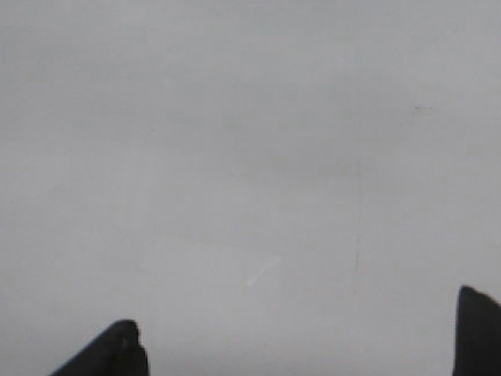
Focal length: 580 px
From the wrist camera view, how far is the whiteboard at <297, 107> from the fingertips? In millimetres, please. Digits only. 202
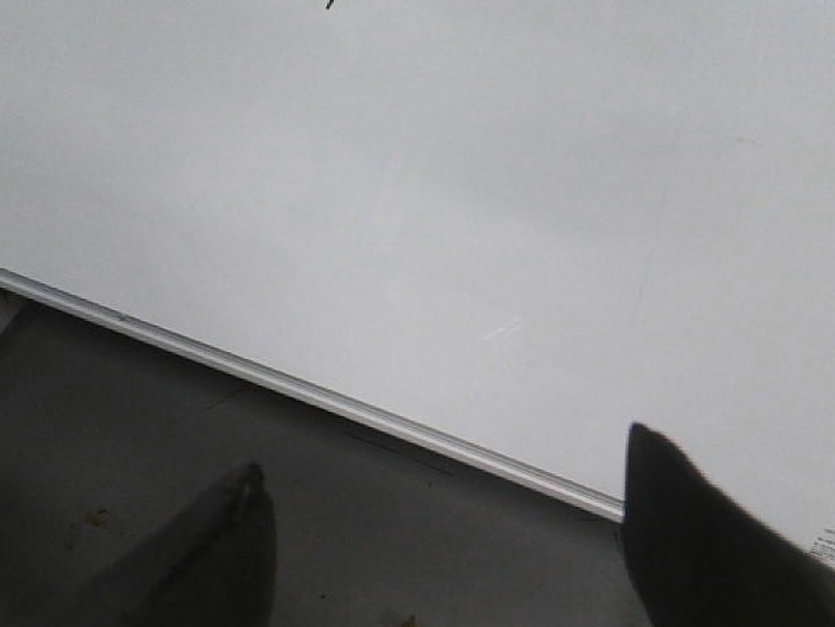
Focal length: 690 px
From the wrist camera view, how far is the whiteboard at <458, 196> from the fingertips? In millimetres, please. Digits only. 305
